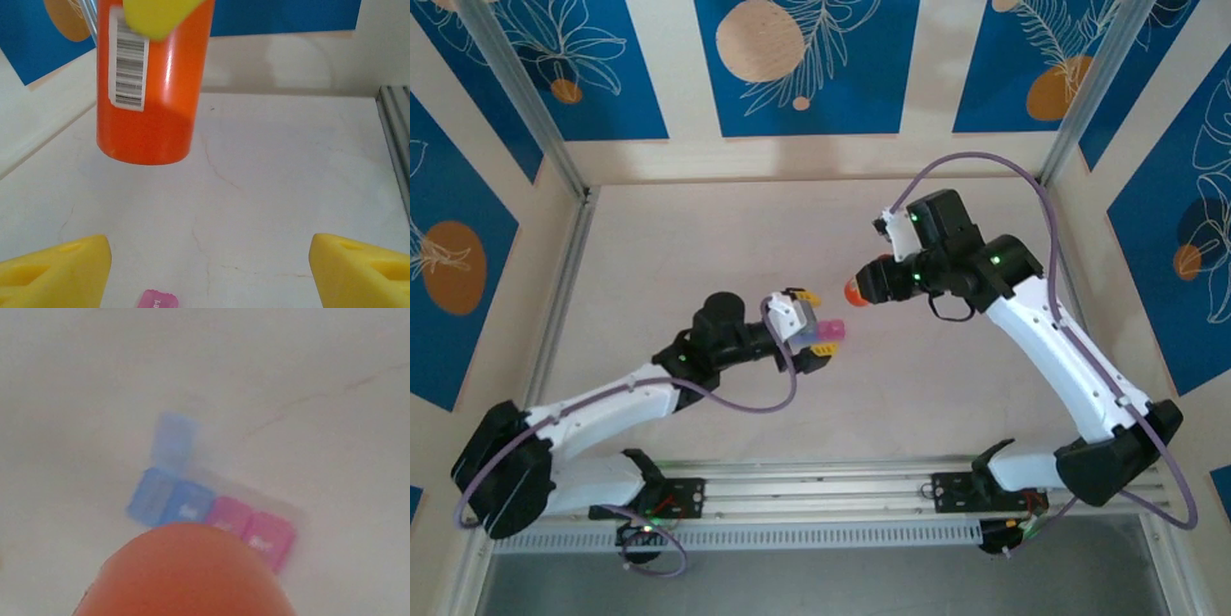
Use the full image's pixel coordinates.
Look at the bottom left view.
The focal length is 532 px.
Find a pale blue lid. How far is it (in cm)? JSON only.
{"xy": [174, 437], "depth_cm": 40.3}
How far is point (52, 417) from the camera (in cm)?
44.0
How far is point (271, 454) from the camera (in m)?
0.379
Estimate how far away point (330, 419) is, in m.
0.372
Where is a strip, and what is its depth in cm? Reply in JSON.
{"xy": [212, 509], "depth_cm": 35.9}
